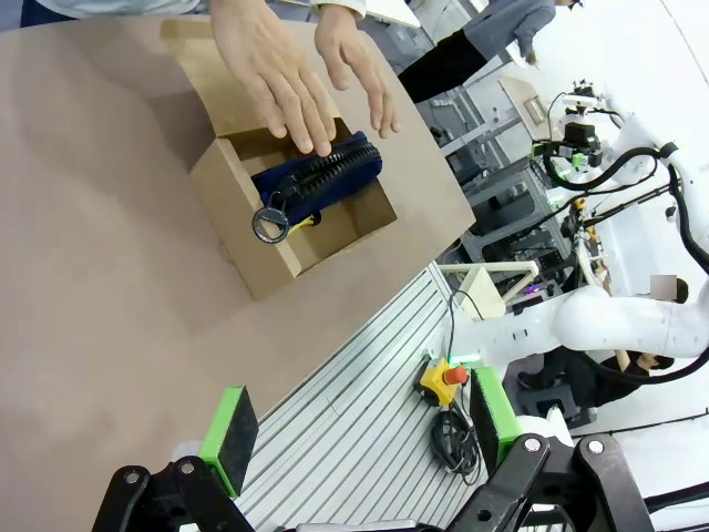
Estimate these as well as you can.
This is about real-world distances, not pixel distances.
Distance from the spot at (666, 196) to the spot at (194, 368)? -> approximately 118 inches
The spot at (452, 126) vs the spot at (348, 372): is the first one nearer the camera? -> no
In this picture, how far from the camera is the spot at (681, 99)? -> approximately 101 inches
how far away is the spot at (194, 368) from the camera in this shot -> approximately 16 inches
how far away is the spot at (321, 478) from the camera in this shot -> approximately 24 inches
what depth is the spot at (254, 33) at -> approximately 13 inches
Camera-to-spot at (666, 196) range? -> approximately 86 inches
